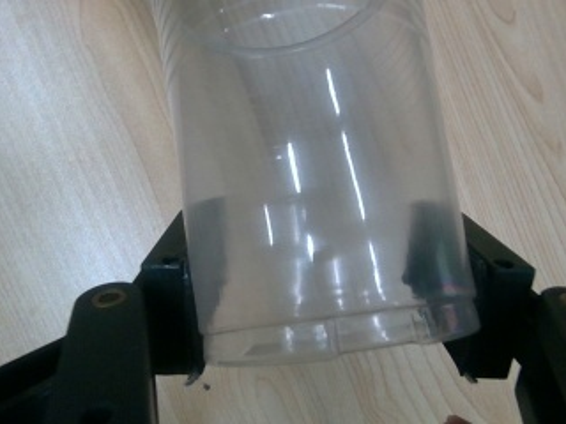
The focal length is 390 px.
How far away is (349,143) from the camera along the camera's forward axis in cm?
7.2

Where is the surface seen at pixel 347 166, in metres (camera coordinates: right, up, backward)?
(0.012, 0.008, -0.072)

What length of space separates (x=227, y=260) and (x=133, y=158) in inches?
5.59

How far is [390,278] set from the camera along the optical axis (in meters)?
0.069

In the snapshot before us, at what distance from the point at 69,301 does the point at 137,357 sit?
0.161m

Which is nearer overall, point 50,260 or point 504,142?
point 50,260

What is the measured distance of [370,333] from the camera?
6.8cm

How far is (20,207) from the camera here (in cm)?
18.4

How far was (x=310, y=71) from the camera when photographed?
0.072 m

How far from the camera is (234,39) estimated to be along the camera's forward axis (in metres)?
0.074

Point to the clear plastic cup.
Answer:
(317, 177)

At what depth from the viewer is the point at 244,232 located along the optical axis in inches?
2.84

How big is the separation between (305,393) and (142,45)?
0.204m

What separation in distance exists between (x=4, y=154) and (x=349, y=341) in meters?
0.192

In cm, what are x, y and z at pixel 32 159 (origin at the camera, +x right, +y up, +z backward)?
(-12.2, 2.5, -18.5)

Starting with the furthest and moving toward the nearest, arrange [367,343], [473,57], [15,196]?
[473,57], [15,196], [367,343]

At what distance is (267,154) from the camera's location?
0.237 feet

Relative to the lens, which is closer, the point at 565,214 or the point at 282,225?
the point at 282,225
